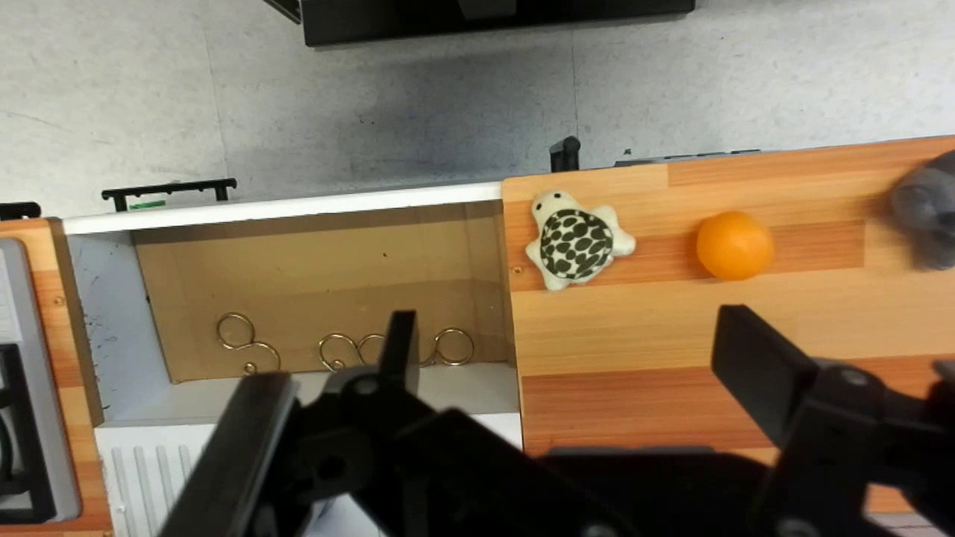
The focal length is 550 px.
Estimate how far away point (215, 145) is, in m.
0.980
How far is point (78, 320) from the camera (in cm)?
42.8
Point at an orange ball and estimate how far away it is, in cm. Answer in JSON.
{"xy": [734, 246], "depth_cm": 32.7}
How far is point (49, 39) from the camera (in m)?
0.966
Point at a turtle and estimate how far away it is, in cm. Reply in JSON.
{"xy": [577, 242], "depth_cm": 34.8}
